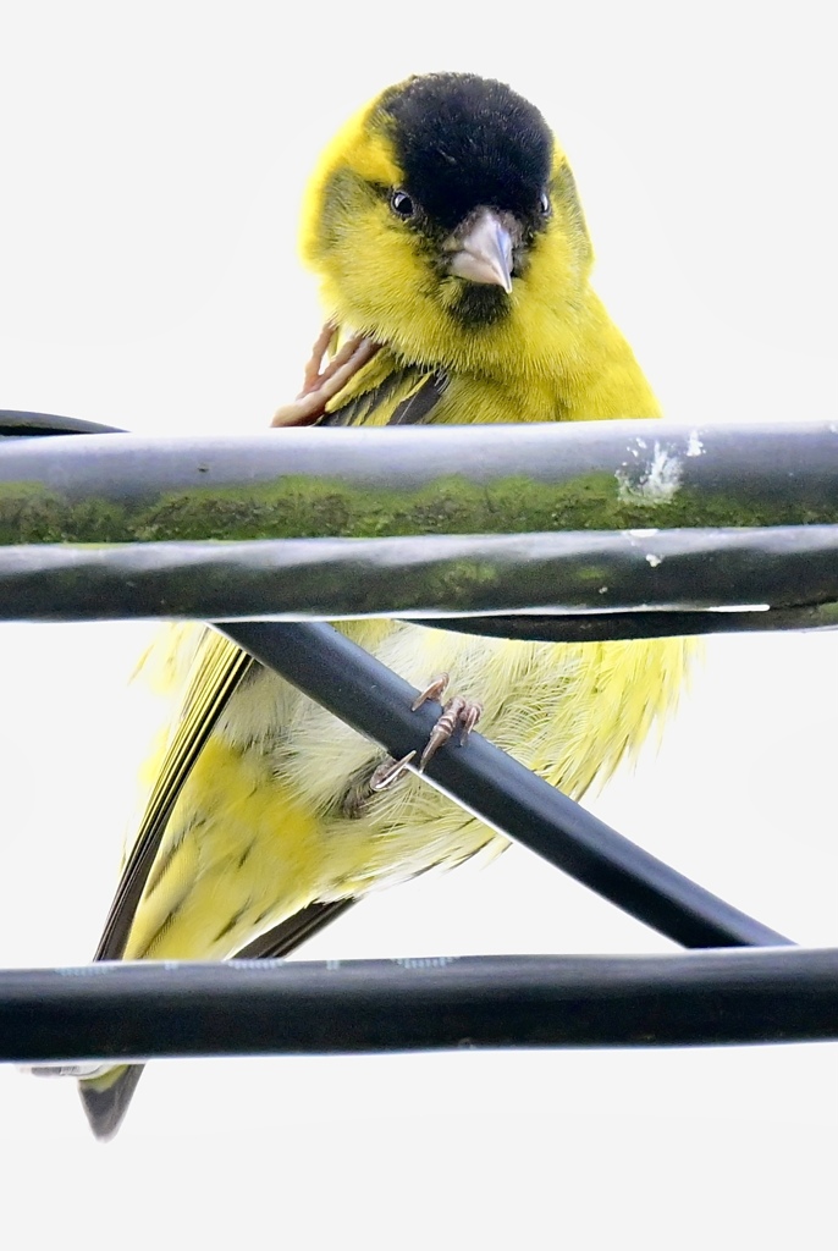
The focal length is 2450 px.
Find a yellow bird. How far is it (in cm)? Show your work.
Pixel: (418, 345)
Endpoints: (110, 1133), (530, 104)
Size in the image = √((530 - 110)² + (1133 - 104)²) = 1111 px
Physical size ≈ 9.8 cm
Distance from the camera = focal length × physical size / size in the image = 2450 × 9.8 / 1111 = 21.6 cm
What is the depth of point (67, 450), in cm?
11.8
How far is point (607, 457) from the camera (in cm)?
11.9
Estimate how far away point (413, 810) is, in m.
0.221
